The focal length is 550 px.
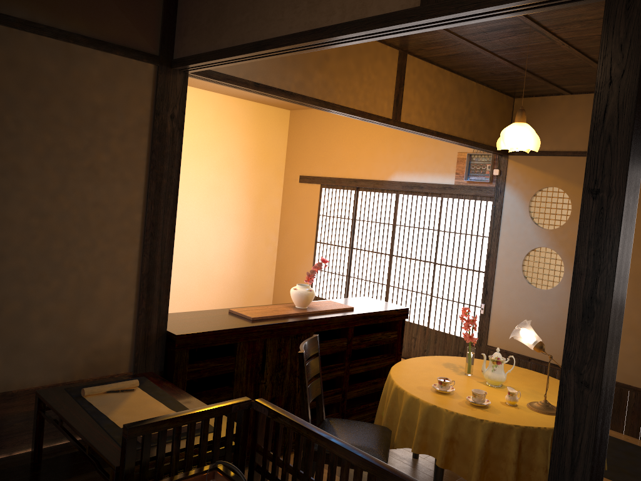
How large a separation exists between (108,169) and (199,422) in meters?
1.36

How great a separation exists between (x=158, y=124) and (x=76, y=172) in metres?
0.51

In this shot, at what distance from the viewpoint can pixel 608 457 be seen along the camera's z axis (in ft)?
14.3

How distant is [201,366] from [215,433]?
1.06 m

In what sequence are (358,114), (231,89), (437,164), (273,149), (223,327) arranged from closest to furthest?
(223,327)
(358,114)
(437,164)
(231,89)
(273,149)

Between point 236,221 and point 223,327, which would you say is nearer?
point 223,327

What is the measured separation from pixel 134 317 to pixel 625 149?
254 cm

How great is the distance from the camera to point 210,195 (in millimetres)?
7446

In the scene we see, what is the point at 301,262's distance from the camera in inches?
314

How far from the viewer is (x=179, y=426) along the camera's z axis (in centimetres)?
212

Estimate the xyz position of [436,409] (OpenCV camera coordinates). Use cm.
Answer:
(67, 106, 318)

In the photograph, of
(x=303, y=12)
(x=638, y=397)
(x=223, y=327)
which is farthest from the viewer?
(x=638, y=397)

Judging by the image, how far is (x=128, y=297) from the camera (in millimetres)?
3021

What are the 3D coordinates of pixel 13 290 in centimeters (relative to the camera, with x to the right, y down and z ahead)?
(-145, 31, 262)

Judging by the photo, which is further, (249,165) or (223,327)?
(249,165)

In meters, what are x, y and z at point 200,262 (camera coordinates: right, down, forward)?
(-1.61, 0.51, 7.45)

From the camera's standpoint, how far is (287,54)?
2482mm

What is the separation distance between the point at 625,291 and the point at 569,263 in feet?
13.6

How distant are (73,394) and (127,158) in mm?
1204

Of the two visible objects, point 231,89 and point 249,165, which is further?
point 249,165

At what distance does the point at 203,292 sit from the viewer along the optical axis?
753 centimetres

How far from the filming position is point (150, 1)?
9.64 feet

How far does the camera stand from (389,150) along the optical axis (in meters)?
6.90
